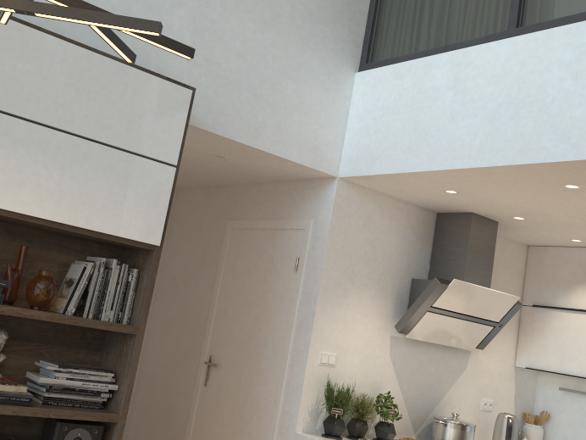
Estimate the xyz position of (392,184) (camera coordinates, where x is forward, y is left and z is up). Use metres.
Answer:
(4.63, -0.61, 0.22)

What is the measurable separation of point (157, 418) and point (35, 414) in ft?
8.44

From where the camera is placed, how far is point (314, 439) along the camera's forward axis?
4.35 metres

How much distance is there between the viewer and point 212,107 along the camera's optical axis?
13.5 ft

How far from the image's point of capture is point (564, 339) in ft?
18.3

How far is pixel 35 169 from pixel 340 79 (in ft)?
7.21

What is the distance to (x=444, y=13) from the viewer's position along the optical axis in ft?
14.3

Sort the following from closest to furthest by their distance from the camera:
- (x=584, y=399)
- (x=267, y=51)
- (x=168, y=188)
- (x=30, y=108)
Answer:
(x=30, y=108), (x=168, y=188), (x=267, y=51), (x=584, y=399)

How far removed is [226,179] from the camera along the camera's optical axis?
17.8ft

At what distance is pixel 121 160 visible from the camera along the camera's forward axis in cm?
342

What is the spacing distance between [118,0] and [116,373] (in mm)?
1847

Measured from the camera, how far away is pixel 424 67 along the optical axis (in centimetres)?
433

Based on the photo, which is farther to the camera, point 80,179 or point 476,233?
point 476,233

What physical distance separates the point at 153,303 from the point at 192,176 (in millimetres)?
1198

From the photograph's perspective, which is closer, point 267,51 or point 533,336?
point 267,51

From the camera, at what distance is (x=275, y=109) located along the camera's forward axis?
440cm

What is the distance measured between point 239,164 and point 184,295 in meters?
1.43

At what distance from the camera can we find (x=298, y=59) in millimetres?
4514

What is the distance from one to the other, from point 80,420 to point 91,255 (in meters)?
0.77

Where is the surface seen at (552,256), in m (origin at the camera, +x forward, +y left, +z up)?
(5.79, -1.99, -0.28)

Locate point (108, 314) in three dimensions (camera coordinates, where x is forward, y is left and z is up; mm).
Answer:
(3503, 852, -437)

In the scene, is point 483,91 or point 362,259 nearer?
point 483,91

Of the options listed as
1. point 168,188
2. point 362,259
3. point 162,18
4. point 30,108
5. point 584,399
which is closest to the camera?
point 30,108
